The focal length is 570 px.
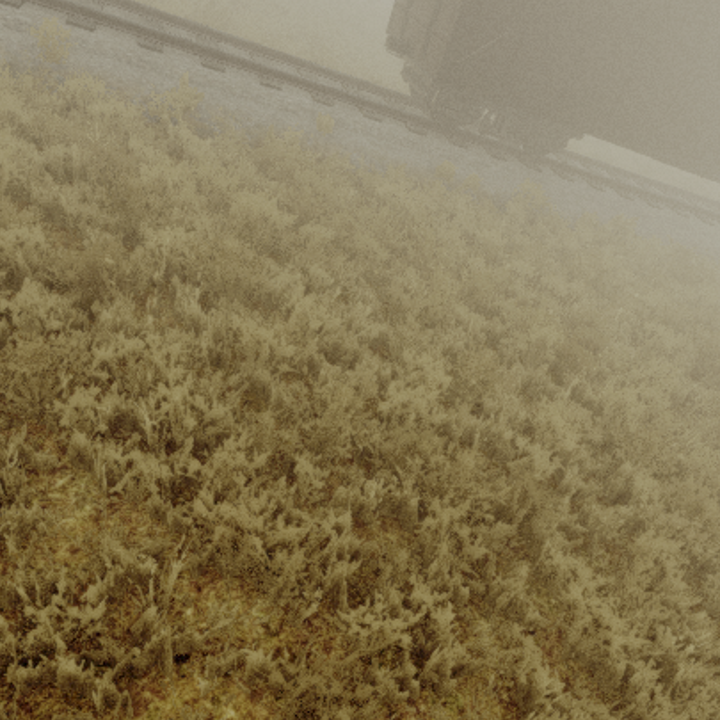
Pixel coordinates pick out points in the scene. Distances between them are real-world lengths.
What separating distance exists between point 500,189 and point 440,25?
3063 millimetres

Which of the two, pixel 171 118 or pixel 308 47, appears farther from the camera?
pixel 308 47

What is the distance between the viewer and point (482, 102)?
1186 cm

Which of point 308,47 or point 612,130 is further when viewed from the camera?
point 308,47

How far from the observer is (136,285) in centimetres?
595

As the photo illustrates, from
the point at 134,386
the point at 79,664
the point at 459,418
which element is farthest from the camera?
the point at 459,418

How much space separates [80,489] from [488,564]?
118 inches

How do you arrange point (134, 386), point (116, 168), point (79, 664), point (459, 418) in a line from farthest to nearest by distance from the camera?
point (116, 168) → point (459, 418) → point (134, 386) → point (79, 664)

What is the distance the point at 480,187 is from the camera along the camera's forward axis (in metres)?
11.6

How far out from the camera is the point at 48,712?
2.93m

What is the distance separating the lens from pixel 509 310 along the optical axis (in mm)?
7909

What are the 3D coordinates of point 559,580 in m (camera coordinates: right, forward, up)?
(1.60, 4.24, -1.77)

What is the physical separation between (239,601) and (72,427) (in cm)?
167

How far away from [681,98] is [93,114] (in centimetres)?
1136

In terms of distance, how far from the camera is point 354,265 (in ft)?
23.3

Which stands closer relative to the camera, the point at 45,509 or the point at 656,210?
the point at 45,509

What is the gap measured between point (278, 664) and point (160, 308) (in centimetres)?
389

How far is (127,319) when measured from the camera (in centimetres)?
519

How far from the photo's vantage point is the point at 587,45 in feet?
36.5

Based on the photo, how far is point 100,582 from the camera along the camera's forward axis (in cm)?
332

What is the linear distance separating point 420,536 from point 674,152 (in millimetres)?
12619

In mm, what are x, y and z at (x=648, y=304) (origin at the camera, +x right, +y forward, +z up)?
(5021, 9559, 927)

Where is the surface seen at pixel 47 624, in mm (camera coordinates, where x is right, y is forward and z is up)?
(-1612, 3003, -1394)
